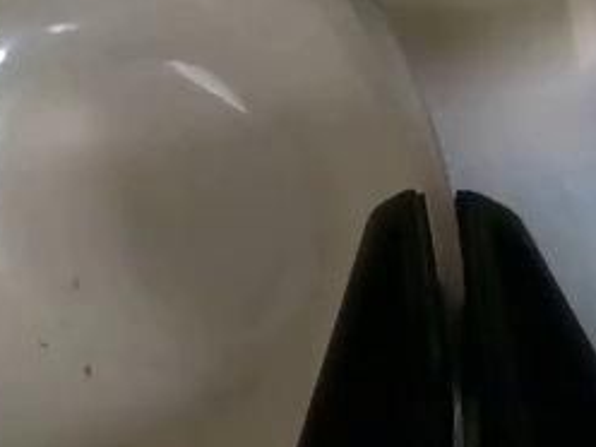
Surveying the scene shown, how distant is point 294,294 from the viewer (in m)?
0.173

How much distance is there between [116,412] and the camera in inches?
7.29

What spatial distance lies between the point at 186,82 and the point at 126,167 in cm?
2.4

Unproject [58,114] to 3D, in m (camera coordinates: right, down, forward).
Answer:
(-0.054, -0.025, 0.192)

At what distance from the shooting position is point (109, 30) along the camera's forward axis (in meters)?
0.183

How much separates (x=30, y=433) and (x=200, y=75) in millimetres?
88

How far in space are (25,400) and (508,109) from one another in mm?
407

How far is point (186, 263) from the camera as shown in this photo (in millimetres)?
182

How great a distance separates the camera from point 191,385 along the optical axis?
184 mm

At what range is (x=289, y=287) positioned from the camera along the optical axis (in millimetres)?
174

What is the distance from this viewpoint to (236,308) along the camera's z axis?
180 millimetres

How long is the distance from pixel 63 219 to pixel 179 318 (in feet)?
0.116

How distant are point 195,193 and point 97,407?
54 millimetres

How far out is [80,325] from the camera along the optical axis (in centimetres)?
18.8

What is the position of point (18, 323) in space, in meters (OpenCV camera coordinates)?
(-0.064, 0.023, 0.192)

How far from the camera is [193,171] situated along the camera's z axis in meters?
0.180

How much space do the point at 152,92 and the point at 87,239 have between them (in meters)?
0.037

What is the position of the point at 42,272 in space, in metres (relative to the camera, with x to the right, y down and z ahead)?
(-0.058, 0.012, 0.191)
